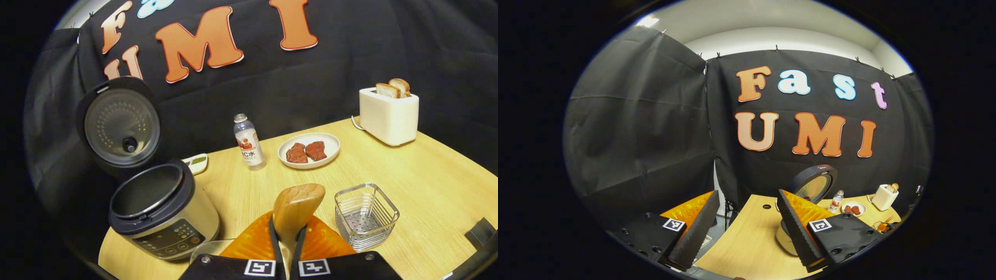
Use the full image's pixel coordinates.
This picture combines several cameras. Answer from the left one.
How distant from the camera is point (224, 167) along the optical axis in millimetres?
665

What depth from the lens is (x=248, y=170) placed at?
0.585 m

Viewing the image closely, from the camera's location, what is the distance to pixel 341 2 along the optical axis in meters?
0.480

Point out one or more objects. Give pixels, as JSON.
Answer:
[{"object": "wire holder", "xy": [365, 215]}]

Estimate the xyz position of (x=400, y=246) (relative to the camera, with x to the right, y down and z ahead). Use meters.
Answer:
(0.221, 0.201, 0.150)

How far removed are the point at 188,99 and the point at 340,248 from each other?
800mm

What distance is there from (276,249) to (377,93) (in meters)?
0.535

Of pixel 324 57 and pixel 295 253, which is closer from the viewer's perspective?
pixel 295 253

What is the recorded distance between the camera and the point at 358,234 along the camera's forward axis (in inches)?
6.75

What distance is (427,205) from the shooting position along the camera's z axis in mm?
183

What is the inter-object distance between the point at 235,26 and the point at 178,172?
649mm

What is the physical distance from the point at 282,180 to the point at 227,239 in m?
0.240

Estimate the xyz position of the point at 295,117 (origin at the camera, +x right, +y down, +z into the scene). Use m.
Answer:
(0.203, -0.111, 0.763)

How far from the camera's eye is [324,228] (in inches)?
4.02

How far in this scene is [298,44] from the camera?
2.021 ft

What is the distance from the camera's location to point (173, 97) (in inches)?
29.66

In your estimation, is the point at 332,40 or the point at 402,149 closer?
the point at 402,149

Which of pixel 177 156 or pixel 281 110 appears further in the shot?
pixel 177 156
